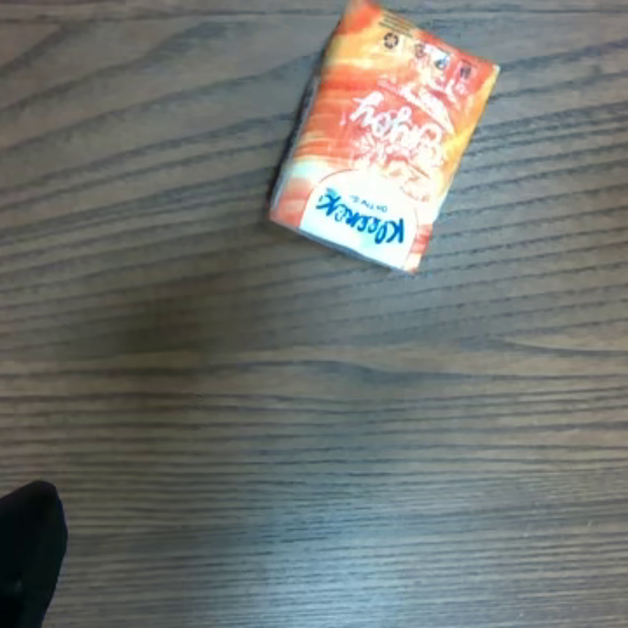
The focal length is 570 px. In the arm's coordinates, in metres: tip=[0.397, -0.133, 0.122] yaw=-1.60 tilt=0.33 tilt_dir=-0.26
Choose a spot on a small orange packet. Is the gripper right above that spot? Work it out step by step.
Small orange packet: at (393, 103)
Going straight down, the gripper lands at: (321, 357)
Error right in the picture: about 0.020 m
Error up in the picture: about 0.089 m
Picture right, in the arm's axes = (cos(yaw), sin(yaw)) = (cos(-1.60), sin(-1.60)) = (-0.029, -1.000)
Picture up, in the arm's axes = (-sin(yaw), cos(yaw)) = (1.000, -0.029)
Move = error right * picture right + error up * picture up = 0.020 * (-0.029, -1.000) + 0.089 * (1.000, -0.029) = (0.088, -0.023) m
New position = tip + move = (0.397, -0.133) + (0.088, -0.023) = (0.485, -0.156) m
Length of the move = sqrt(0.088^2 + (-0.023)^2) = 0.091 m
Lined up (within 0.02 m)? 0.091 >= 0.02, so no
